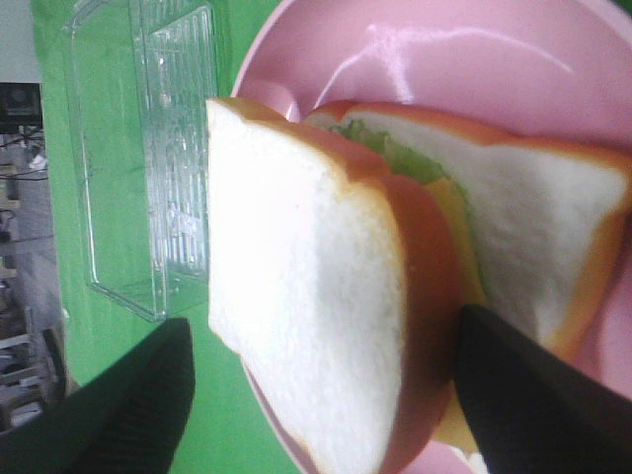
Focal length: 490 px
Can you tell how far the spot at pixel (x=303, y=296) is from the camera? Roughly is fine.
about 14 centimetres
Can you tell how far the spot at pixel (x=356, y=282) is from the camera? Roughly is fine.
about 12 centimetres
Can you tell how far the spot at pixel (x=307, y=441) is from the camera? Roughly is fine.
about 15 centimetres
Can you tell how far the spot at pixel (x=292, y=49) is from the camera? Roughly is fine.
about 21 centimetres
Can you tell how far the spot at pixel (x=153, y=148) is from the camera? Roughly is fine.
about 38 centimetres
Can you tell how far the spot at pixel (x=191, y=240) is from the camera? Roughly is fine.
about 35 centimetres
